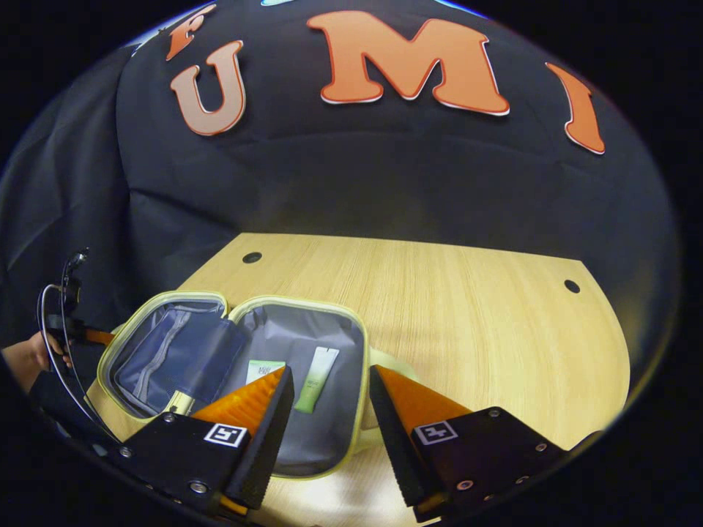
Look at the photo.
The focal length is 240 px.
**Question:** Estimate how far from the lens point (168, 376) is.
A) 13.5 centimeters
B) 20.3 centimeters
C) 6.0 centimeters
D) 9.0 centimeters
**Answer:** B

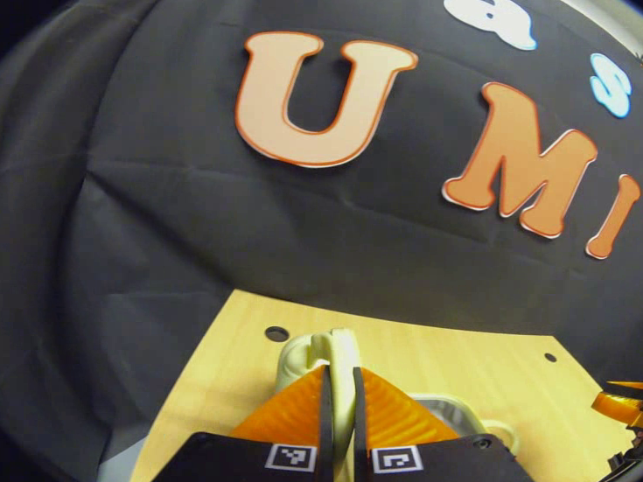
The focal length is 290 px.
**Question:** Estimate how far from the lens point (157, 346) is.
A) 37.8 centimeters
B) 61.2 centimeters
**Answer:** B

